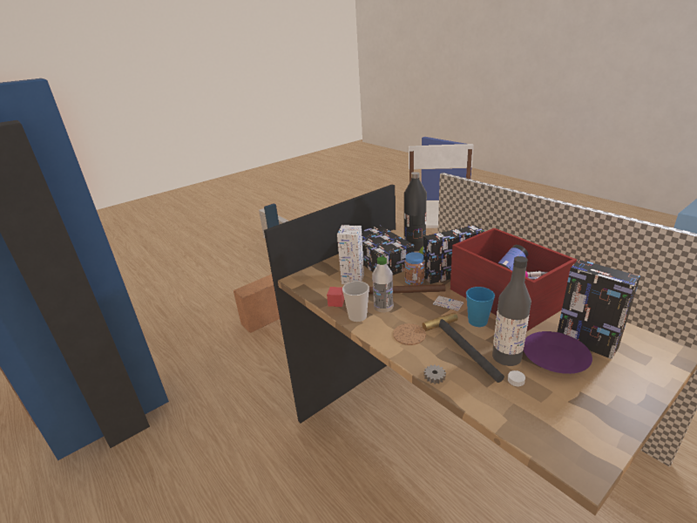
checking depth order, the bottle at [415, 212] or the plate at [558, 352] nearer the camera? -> The plate.
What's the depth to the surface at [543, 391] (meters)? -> 1.04 m.
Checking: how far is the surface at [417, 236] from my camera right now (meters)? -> 1.69 m.
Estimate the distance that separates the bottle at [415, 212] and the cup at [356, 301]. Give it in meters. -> 0.52 m.
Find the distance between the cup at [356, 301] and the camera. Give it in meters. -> 1.29 m.
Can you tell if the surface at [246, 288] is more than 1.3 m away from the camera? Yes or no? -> Yes.
